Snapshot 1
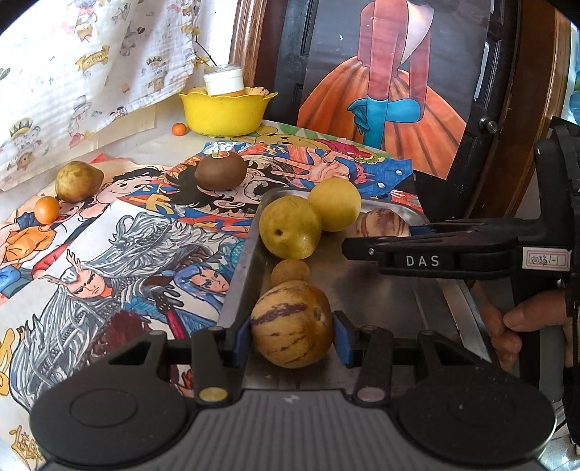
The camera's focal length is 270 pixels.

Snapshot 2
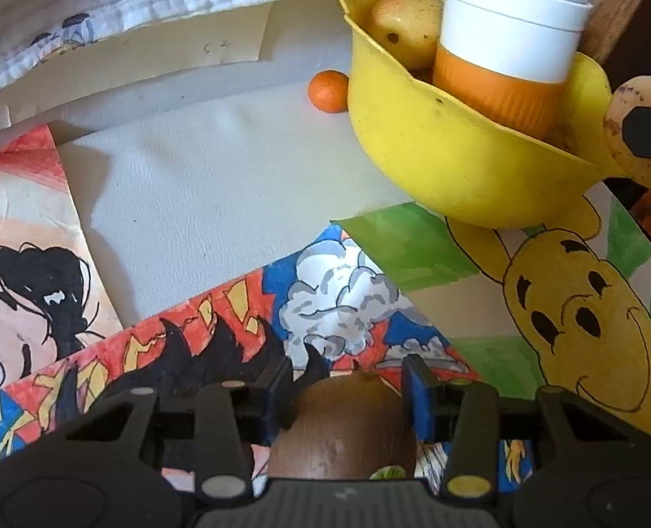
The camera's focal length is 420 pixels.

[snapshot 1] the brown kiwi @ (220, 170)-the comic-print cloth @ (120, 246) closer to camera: comic-print cloth
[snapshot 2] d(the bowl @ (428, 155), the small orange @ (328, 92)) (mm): 118
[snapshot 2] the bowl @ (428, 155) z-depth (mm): 207
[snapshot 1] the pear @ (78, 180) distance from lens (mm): 240
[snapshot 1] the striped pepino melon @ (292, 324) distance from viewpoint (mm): 125
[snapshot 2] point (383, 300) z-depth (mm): 204
